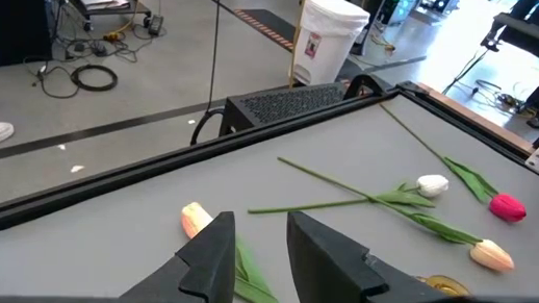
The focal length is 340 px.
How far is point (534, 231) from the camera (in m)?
0.514
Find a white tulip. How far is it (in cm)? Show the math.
Pixel: (431, 183)
Endpoints: (418, 186), (447, 186)
Apparent size = 447 − 418 = 29 px
True size ≈ 4.6 cm
Distance from the camera = focal length × true size ÷ apparent size = 340 × 4.6 ÷ 29 = 53.9 cm
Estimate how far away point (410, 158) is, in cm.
59.4
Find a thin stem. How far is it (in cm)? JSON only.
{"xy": [385, 108], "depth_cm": 71.4}
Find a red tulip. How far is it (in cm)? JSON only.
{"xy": [508, 207], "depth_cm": 51.2}
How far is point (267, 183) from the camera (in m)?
0.473
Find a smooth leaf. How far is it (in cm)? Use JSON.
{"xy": [484, 191], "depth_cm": 55.9}
